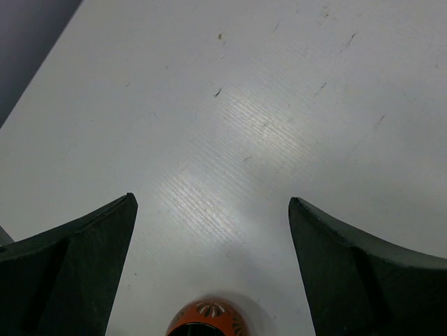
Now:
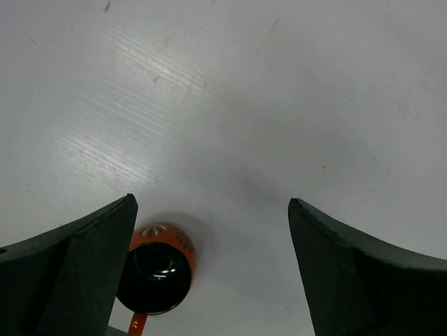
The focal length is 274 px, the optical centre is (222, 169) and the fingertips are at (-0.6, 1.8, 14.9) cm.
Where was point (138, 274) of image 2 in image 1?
out of view
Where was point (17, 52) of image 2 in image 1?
[141, 123]
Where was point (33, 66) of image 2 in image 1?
[149, 135]
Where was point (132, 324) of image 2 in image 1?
out of view
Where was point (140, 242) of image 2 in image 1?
[195, 320]
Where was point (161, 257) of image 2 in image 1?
out of view
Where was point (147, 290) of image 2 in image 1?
out of view
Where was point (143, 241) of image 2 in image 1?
[198, 320]
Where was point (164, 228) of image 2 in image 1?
[223, 310]
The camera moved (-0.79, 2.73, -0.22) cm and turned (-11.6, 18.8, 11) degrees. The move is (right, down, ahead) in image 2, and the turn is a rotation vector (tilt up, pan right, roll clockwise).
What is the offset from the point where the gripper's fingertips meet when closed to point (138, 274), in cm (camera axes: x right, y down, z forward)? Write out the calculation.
Match in image 1: out of view, so can't triangulate
Depth by eye ≈ 28.7 cm
Right of the camera = (x - centre x) × depth / focal length = (138 - 222) × 28.7 / 274 = -8.8 cm
Down from the camera = (y - centre y) × depth / focal length = (274 - 169) × 28.7 / 274 = 11.0 cm
Offset = (right, down, depth) - fingertips = (-8.8, 11.0, 28.7) - (-0.6, 1.8, 14.9) = (-8.2, 9.2, 13.8) cm
Is that point where the fingertips would close? no
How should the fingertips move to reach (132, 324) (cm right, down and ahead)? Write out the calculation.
Match in image 1: out of view, so can't triangulate
Depth by eye ≈ 25.9 cm
Right of the camera ≈ -8.6 cm
Down from the camera ≈ 14.8 cm
Offset = (right, down, depth) - fingertips = (-8.6, 14.8, 25.9) - (-0.6, 1.8, 14.9) = (-8.0, 13.0, 11.0) cm
Is that point where the fingertips would close? no
